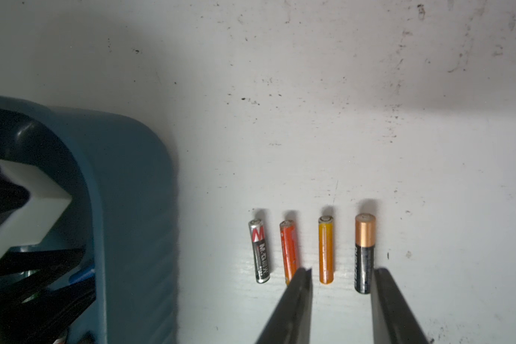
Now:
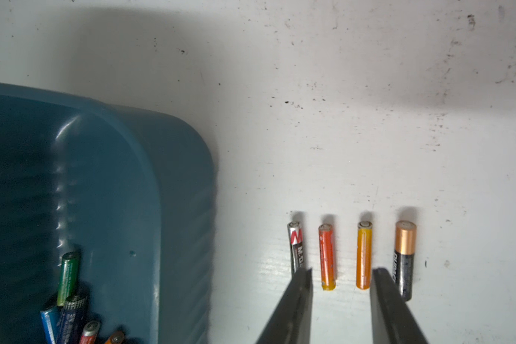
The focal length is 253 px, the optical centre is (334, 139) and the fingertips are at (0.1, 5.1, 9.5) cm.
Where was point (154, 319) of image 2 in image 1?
[102, 322]
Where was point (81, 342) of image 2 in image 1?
out of view
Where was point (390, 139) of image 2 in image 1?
[347, 132]
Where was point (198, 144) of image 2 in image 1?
[155, 145]
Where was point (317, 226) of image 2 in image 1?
[279, 223]
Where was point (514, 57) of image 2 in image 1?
[465, 45]
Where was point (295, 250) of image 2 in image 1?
[257, 248]
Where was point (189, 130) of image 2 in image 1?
[145, 131]
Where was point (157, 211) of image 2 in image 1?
[98, 213]
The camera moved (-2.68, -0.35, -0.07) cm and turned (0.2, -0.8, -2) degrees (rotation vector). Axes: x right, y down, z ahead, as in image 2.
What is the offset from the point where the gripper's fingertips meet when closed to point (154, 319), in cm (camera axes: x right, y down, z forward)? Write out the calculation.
Same point in image 1: (102, 322)
Lens distortion: small
Corrected for the turn = (102, 322) rotated by (-0.2, 0.8, 2) degrees = (102, 313)
Shift in x = 102 - 154 = -52 px
Pixels from centre = 102 - 334 = -232 px
Depth = (focal length · move right - pixels from centre · move ahead) / shift = (253 · (-2.68) - (-232) · (-0.07)) / (-52) = (-678.04 - 16.24) / (-52) = -694.28 / (-52) = 13.4 cm
Right of the camera ≈ -9.6 cm
Down from the camera ≈ 8.9 cm
From the fingertips = (right, down, depth) - fingertips = (-9.6, 8.9, 13.4) - (0.1, 5.1, 9.5) = (-9.7, 3.8, 3.9) cm
Between the fingers? no
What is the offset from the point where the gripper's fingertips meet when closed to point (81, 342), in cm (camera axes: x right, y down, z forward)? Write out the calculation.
Same point in image 1: out of view, so can't triangulate
Depth ≈ 20.9 cm
Right of the camera ≈ -21.0 cm
Down from the camera ≈ 15.7 cm
From the fingertips = (right, down, depth) - fingertips = (-21.0, 15.7, 20.9) - (0.1, 5.1, 9.5) = (-21.1, 10.6, 11.4) cm
Between the fingers? no
